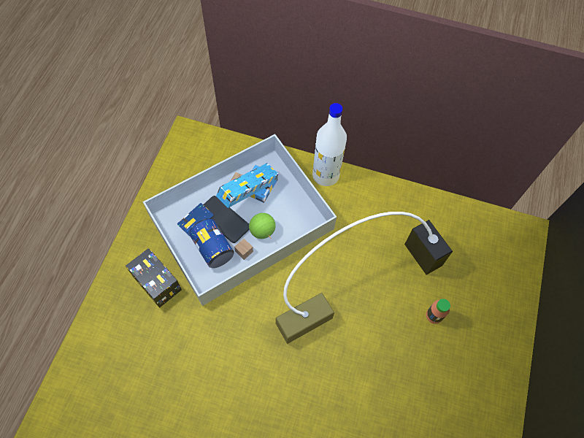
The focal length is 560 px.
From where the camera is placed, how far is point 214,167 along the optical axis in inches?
58.45

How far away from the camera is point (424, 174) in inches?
78.51

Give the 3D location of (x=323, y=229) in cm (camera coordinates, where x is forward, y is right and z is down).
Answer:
(144.6, 8.3, 2.8)

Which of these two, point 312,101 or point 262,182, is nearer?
point 262,182

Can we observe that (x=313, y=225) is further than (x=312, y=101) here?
No

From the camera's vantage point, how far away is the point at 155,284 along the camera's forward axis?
133.6cm

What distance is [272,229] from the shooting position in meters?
1.432

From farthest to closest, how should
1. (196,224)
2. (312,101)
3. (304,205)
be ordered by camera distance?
(312,101) > (304,205) > (196,224)

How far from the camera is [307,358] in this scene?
4.391 feet

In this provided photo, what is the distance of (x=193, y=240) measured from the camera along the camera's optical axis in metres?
1.413

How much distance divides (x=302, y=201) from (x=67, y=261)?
1.049 m

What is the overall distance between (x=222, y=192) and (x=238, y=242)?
15.6 centimetres

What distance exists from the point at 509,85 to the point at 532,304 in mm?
588

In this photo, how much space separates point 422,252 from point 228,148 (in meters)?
0.617

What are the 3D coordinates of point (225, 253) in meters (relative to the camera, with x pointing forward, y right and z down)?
(1.380, -0.166, 0.086)

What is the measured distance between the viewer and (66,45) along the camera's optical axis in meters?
2.538

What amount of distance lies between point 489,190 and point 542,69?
0.605 m

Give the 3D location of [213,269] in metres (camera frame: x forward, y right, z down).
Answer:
(1.430, -0.202, 0.130)

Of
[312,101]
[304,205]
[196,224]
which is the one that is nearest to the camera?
[196,224]

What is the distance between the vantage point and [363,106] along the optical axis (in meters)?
1.774

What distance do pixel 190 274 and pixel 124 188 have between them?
932mm

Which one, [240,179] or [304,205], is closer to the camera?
[240,179]

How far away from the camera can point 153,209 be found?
148.0cm
